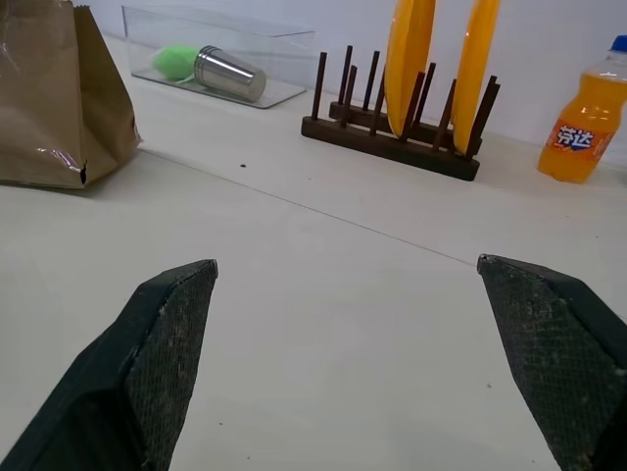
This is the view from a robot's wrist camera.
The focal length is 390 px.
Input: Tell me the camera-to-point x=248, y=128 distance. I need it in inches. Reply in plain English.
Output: It's about 18.2 inches away.
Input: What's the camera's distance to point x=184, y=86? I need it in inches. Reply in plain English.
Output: 22.2 inches from the camera.
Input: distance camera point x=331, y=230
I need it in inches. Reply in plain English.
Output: Roughly 11.5 inches.
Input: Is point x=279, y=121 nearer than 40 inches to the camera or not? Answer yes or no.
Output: yes
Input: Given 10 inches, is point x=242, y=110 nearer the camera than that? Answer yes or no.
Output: no
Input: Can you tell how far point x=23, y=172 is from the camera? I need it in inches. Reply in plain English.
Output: Looks like 10.7 inches.
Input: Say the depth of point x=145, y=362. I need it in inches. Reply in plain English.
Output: 2.5 inches.
